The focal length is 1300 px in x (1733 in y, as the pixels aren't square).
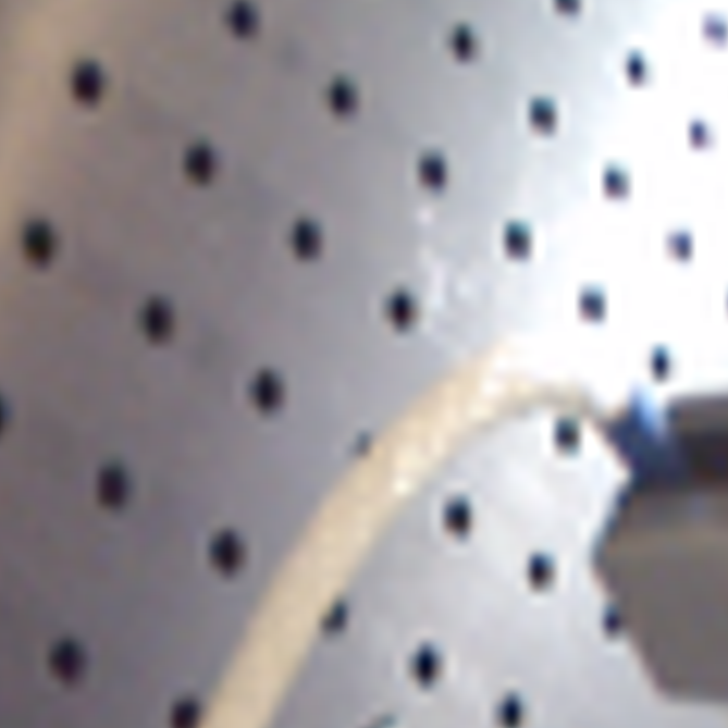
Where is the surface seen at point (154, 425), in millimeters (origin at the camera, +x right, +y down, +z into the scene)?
(-38, 8, 231)

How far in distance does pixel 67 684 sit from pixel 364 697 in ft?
0.193

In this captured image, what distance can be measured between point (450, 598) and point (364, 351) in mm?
43

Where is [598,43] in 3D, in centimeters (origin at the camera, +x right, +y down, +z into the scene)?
(5.5, -5.8, 30.4)

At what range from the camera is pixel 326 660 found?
248mm

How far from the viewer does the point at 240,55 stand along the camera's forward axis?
9.74 inches

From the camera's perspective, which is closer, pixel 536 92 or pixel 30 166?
pixel 30 166

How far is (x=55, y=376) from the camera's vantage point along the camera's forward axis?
22.1 centimetres

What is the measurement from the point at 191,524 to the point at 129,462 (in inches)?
0.58

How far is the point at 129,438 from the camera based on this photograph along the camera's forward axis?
22.8cm

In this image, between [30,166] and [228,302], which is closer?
[30,166]

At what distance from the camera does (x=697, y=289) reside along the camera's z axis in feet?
1.039

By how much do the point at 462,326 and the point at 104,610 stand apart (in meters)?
0.091

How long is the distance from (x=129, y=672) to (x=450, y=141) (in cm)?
10.9

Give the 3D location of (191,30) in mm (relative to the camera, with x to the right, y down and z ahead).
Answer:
(-32, -48, 242)

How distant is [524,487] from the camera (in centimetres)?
27.9

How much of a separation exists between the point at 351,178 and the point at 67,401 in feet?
0.229

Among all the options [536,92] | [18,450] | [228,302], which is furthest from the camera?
[536,92]

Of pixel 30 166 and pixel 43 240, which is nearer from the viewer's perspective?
pixel 30 166

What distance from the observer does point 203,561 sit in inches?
9.22

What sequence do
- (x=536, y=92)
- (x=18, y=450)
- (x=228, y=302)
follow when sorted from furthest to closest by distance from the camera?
1. (x=536, y=92)
2. (x=228, y=302)
3. (x=18, y=450)

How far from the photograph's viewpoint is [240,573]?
240mm

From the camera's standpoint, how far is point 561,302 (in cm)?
28.9
